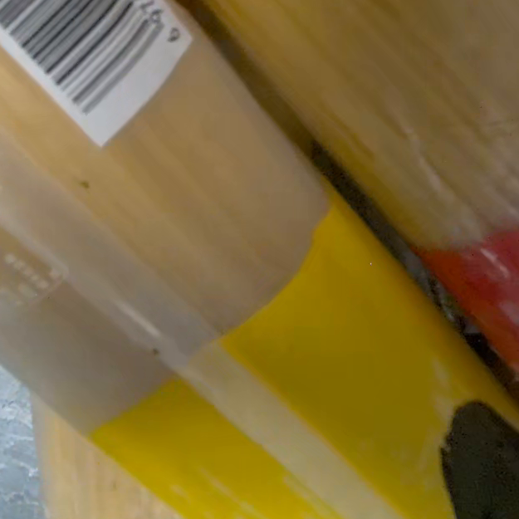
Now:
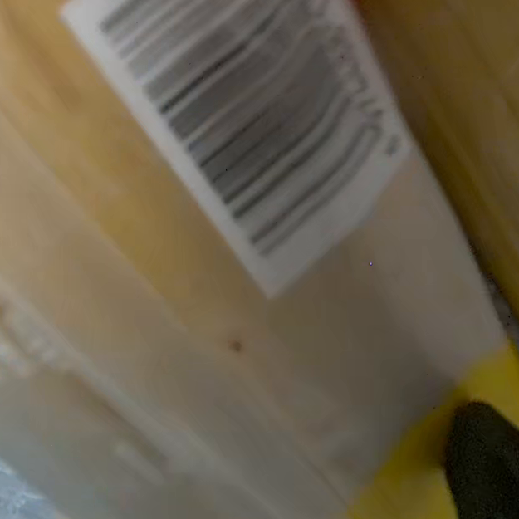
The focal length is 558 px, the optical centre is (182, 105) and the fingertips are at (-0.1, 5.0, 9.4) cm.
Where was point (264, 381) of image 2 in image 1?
[118, 215]
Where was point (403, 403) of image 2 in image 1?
[259, 257]
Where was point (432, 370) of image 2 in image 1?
[274, 229]
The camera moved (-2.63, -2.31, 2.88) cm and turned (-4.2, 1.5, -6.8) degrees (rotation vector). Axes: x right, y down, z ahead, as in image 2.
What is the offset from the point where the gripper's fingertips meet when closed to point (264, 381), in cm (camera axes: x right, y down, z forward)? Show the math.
Same point in image 1: (118, 215)
Lens distortion: small
Corrected for the turn = (118, 215) rotated by (4.2, -1.5, 6.8) degrees = (94, 164)
Shift in y = 164 - 381 = -217 px
Pixels from centre = 164 - 105 = 59 px
Depth = (focal length * move down - pixels from centre * move ahead) / shift = (558 * (-2.31) - 59 * 2.88) / (-217) = (-1288.98 - 169.92) / (-217) = -1458.9 / (-217) = 6.7 cm
Right of the camera: about 1.0 cm
Down from the camera: about 3.1 cm
Offset = (right, down, depth) - fingertips = (1.0, 3.1, 6.7) - (-0.1, 5.0, 9.4) = (1.1, -1.9, -2.7) cm
Between the fingers? no
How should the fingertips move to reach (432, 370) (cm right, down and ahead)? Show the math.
Same point in image 1: (274, 229)
Lens distortion: small
Corrected for the turn = (274, 229) rotated by (4.2, -1.5, 6.8) degrees = (245, 195)
Shift in x = 245 - 432 = -187 px
Pixels from centre = 245 - 182 = 63 px
Depth = (focal length * move right - pixels from centre * move ahead) / shift = (558 * (-2.63) - 63 * 2.88) / (-187) = (-1467.54 - 181.44) / (-187) = -1648.98 / (-187) = 8.8 cm
Right of the camera: about 4.0 cm
Down from the camera: about 3.9 cm
Offset = (right, down, depth) - fingertips = (4.0, 3.9, 8.8) - (-0.1, 5.0, 9.4) = (4.1, -1.1, -0.6) cm
Between the fingers? maybe
